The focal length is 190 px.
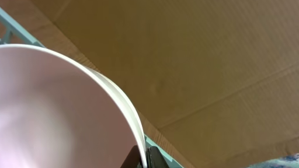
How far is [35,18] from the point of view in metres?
0.424

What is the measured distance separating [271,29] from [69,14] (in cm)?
41.7

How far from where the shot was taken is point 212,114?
473 millimetres

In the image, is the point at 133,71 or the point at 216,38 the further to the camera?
the point at 133,71

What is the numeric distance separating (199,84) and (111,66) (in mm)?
218

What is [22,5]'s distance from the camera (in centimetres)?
41.6

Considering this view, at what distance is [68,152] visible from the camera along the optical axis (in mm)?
148

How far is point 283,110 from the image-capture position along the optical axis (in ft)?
1.383

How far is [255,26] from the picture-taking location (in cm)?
34.8

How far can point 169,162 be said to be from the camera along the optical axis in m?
0.326

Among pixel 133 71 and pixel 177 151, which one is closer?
pixel 133 71

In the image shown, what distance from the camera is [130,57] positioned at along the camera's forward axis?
1.458 ft

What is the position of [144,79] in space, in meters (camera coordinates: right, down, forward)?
(-0.011, -0.010, 0.467)

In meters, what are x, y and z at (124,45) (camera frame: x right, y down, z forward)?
(-0.057, -0.087, 0.434)

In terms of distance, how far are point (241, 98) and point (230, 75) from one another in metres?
0.064

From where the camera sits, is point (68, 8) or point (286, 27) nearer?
point (286, 27)

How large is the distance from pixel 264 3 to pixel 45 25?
0.453 m

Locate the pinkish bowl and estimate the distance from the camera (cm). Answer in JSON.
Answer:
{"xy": [28, 122], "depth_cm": 14.7}
